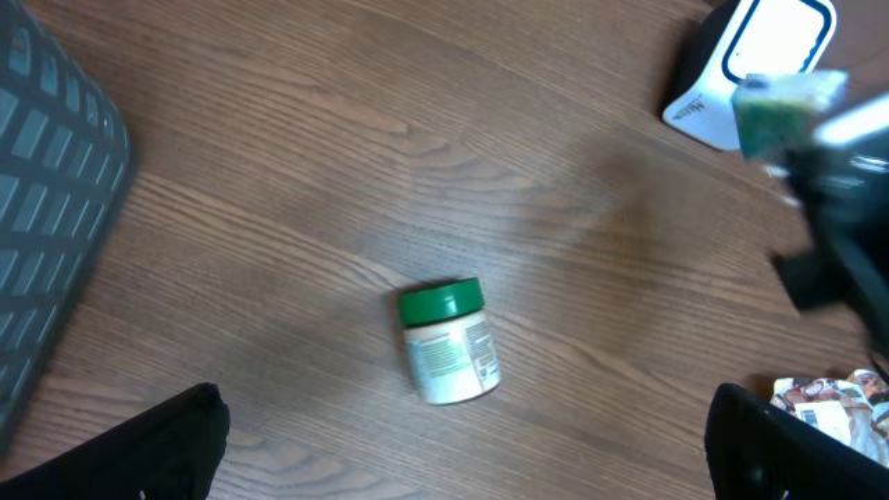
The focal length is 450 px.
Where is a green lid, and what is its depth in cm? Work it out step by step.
Pixel: (436, 304)
Edges: (400, 312), (480, 294)
Apparent span = √((480 − 400)² + (312 − 294)²) = 82 px
Real span ≈ 6.0 cm
Depth = focal length × real span ÷ apparent span = 450 × 6.0 ÷ 82 = 32.9 cm
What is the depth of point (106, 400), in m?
0.337
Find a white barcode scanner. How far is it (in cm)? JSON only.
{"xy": [760, 35], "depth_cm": 37.9}
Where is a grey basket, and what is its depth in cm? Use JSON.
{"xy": [65, 152], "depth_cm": 25.1}
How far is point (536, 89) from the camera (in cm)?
42.2
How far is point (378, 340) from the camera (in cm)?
37.7
